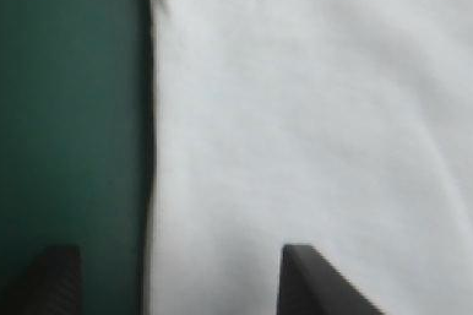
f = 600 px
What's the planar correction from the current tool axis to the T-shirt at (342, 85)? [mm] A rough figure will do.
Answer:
Aligning the claw with the T-shirt at (342, 85) in the gripper frame takes 39 mm right and 28 mm up.
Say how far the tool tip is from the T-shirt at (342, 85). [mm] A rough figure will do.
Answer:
Measured at the fingertips, my distance to the T-shirt at (342, 85) is 65 mm.
